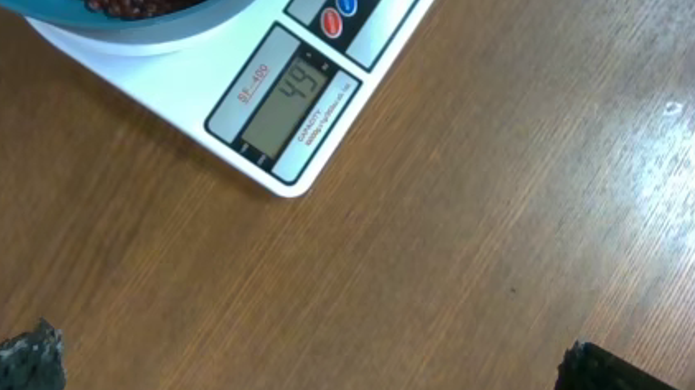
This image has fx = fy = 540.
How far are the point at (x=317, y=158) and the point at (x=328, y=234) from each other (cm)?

Approximately 4.2 cm.

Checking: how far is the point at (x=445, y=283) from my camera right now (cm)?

Approximately 29.5 cm.

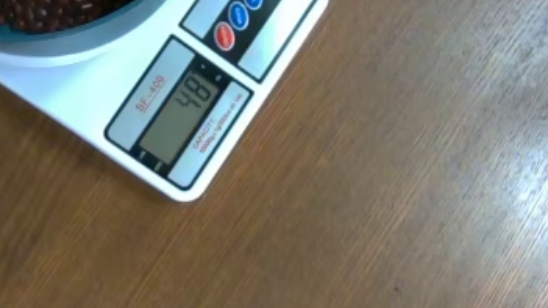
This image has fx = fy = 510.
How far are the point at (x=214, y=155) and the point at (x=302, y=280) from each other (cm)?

Approximately 8.7 cm.

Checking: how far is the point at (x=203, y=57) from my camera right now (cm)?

Approximately 28.2 cm.

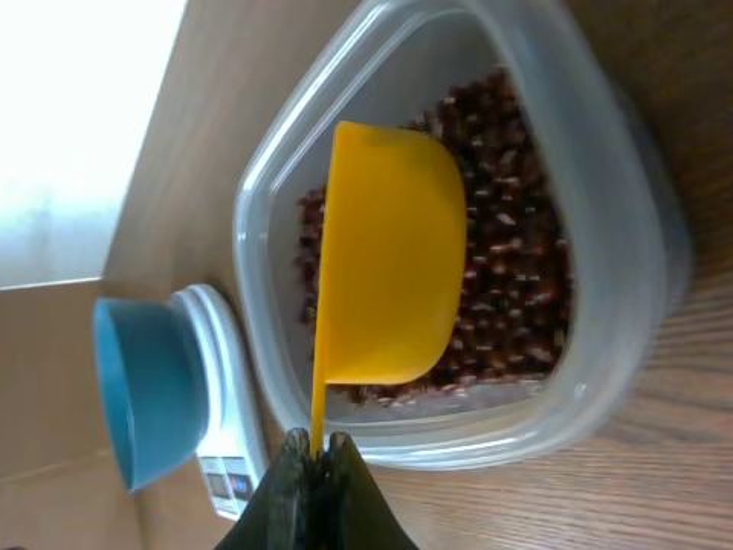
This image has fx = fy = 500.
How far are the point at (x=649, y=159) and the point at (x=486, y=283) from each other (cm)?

Approximately 5.9 cm.

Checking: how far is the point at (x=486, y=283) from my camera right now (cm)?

Approximately 15.6 cm.

